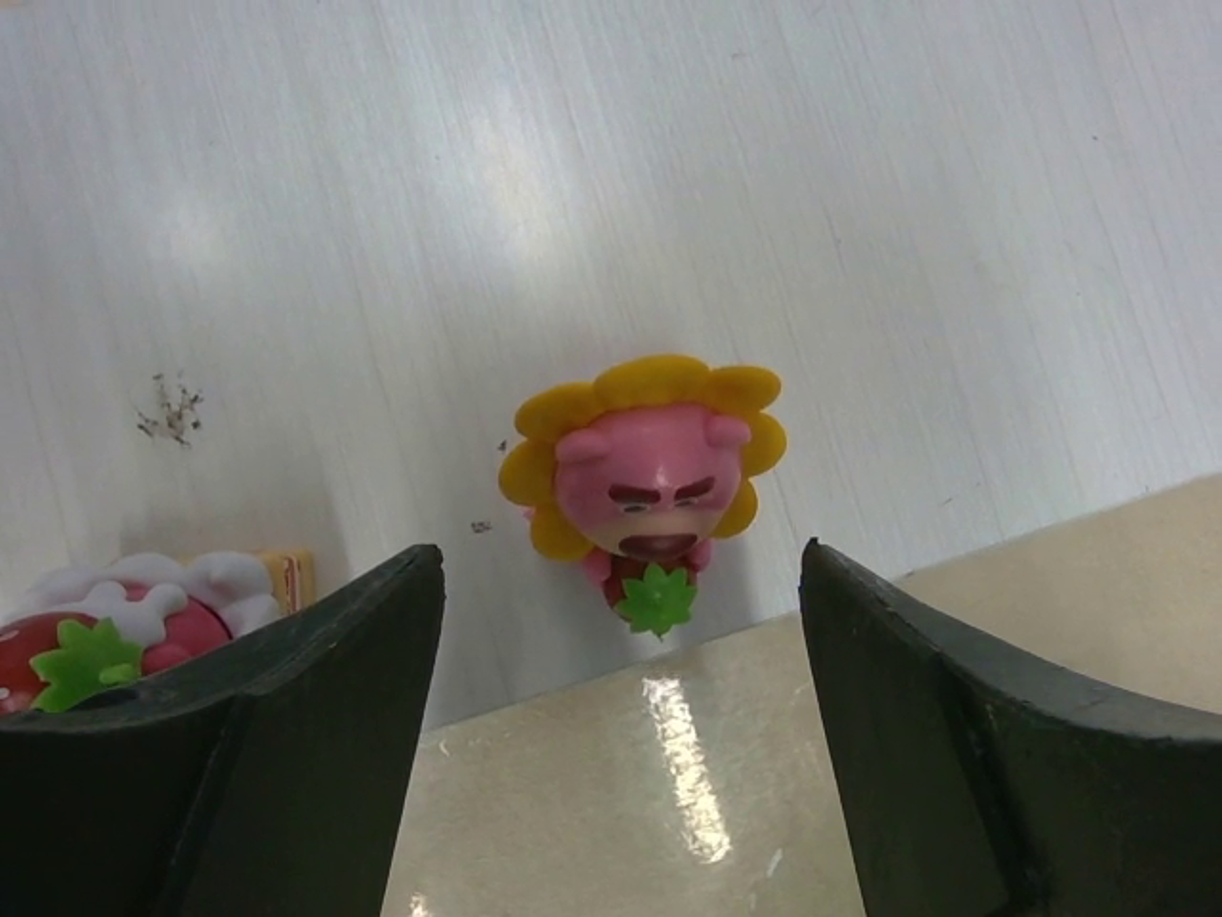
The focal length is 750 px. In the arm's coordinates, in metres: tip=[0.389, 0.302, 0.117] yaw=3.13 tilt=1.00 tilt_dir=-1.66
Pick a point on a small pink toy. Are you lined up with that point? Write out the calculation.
Small pink toy: pixel (638, 459)
Where the gripper would land if lowered vertically: (619, 560)
Gap right in the picture ≈ 0.000 m
Gap up in the picture ≈ 0.017 m
Picture right, in the arm's axes = (cos(yaw), sin(yaw)) = (cos(3.13), sin(3.13)) = (-1.000, 0.012)
Picture up, in the arm's axes = (-sin(yaw), cos(yaw)) = (-0.012, -1.000)
Move = gap right · picture right + gap up · picture up = 0.000 · (-1.000, 0.012) + 0.017 · (-0.012, -1.000) = (0.000, -0.017) m
Target = tip + move = (0.389, 0.302) + (0.000, -0.017) = (0.389, 0.285) m
Distance to move = √(0.000² + (-0.017)²) = 0.017 m
Lined up (within 0.02 m)? 0.017 < 0.02, so yes
